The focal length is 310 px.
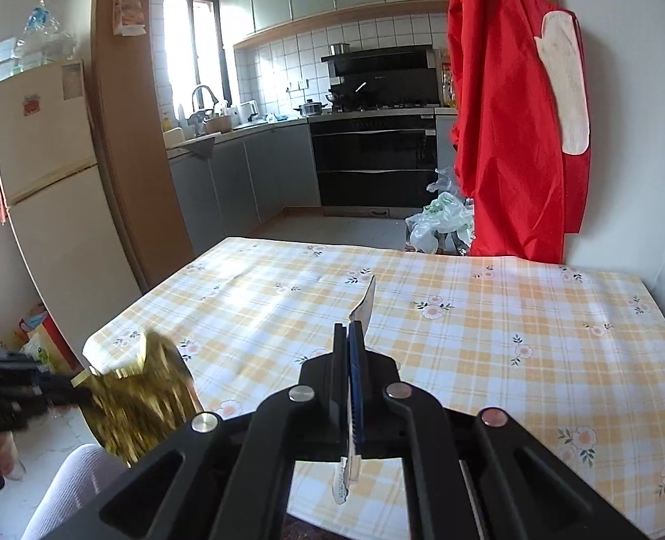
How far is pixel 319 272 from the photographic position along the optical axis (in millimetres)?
690

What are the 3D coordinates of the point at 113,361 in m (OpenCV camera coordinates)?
(-0.445, 0.190, 0.484)

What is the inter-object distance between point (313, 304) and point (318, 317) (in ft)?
0.137

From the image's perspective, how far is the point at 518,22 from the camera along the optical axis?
0.353 metres

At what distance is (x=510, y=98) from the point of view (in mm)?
437

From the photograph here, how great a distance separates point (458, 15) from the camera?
0.462m

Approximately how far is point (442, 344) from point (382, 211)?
183.3cm

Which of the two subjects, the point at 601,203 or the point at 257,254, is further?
the point at 257,254

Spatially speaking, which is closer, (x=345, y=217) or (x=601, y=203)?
(x=601, y=203)

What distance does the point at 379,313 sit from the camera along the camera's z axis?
0.536 m

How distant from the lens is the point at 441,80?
6.182ft

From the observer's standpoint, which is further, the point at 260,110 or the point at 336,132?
the point at 260,110

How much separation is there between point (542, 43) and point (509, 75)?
4.01 inches

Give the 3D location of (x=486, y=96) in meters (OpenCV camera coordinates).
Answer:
(0.296, -0.334, 0.467)

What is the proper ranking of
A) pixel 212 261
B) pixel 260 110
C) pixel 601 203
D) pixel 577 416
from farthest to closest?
1. pixel 260 110
2. pixel 212 261
3. pixel 601 203
4. pixel 577 416

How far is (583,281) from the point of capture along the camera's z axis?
490mm

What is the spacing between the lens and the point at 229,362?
1.551 feet

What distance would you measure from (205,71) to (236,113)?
0.531m

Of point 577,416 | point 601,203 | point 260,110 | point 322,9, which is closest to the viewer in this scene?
point 577,416

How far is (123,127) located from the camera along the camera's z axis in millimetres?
993

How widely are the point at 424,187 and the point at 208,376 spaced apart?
6.171 feet

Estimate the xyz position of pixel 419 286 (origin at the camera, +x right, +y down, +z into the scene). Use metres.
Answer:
(0.171, 0.033, 0.589)

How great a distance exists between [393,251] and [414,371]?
1.212 ft
